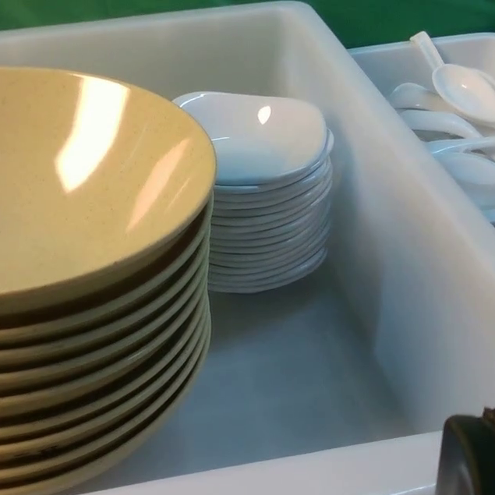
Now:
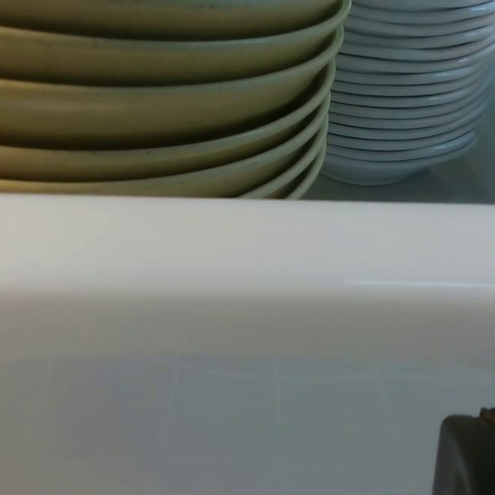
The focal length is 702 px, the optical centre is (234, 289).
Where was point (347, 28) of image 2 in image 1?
[215, 209]
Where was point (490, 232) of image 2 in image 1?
[285, 484]
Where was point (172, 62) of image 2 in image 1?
[103, 360]
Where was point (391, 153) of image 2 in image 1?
[266, 279]
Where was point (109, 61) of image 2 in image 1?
[66, 373]
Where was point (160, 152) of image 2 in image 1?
[104, 403]
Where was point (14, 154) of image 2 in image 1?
[16, 432]
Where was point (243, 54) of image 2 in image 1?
[145, 336]
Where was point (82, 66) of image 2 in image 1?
[50, 379]
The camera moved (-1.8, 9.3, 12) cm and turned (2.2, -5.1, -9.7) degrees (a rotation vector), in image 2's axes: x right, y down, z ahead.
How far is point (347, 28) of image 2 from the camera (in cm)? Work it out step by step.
Match in image 1: (215, 209)
Lens distortion: small
Without the rotation = (215, 209) rotated by (-2.2, 5.1, 9.7) degrees = (289, 239)
Shift in y = 239 - 28 = 211 px
Pixels from centre = 239 - 289 = -50 px
Depth = (focal length * move down - pixels from centre * move ahead) / shift = (702 * 9.3 - (-50) * 12) / 211 = (6528.6 - (-600)) / 211 = 7128.6 / 211 = 33.8 cm
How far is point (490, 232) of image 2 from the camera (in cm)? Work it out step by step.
Match in image 1: (285, 484)
Lens distortion: small
Without the rotation = (285, 484) rotated by (-2.2, 5.1, 9.7) degrees = (312, 526)
Shift in y = 526 - 232 = 294 px
Pixels from centre = 526 - 289 = 237 px
Depth = (focal length * move down - pixels from centre * move ahead) / shift = (702 * 9.3 - 237 * 12) / 294 = (6528.6 - 2844) / 294 = 3684.6 / 294 = 12.5 cm
